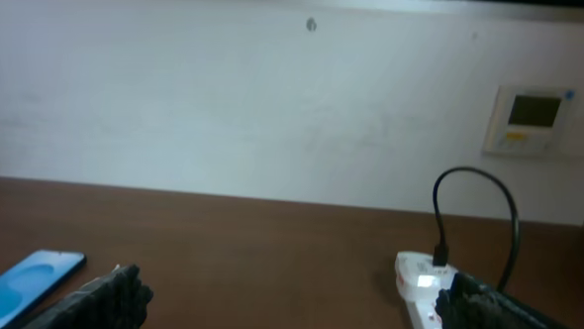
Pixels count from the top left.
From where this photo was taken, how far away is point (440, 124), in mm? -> The camera sees point (440, 124) at a depth of 595 millimeters.
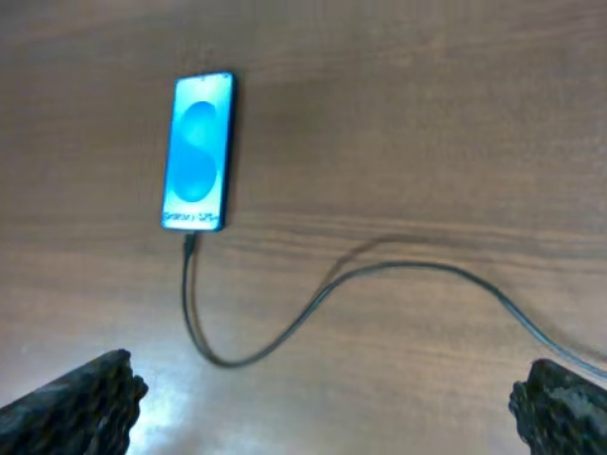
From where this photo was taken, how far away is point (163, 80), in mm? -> The camera sees point (163, 80) at a depth of 462 millimeters.
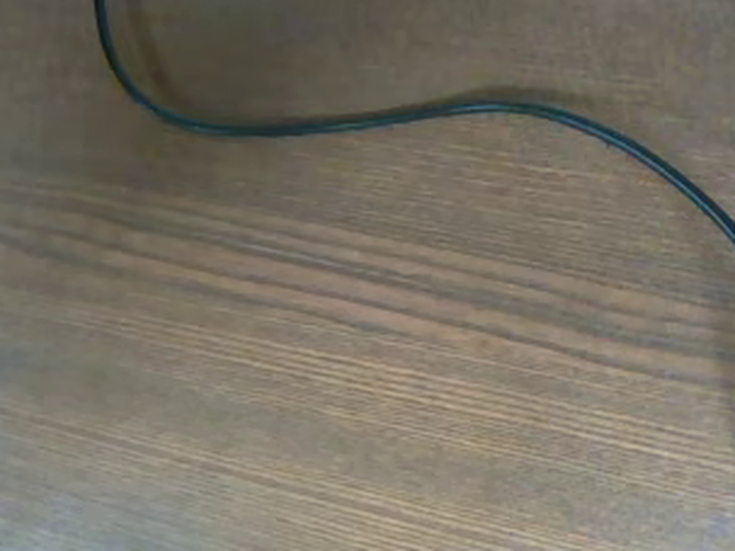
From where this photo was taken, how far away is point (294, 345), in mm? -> The camera sees point (294, 345) at a depth of 314 millimeters.
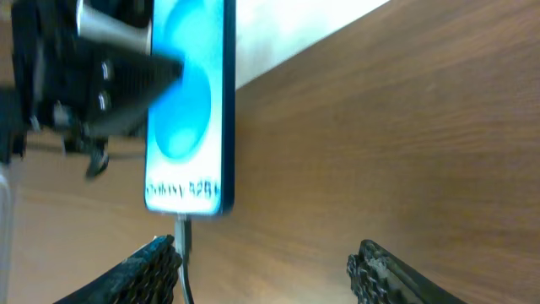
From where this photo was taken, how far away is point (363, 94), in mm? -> The camera sees point (363, 94) at a depth of 417 millimeters.
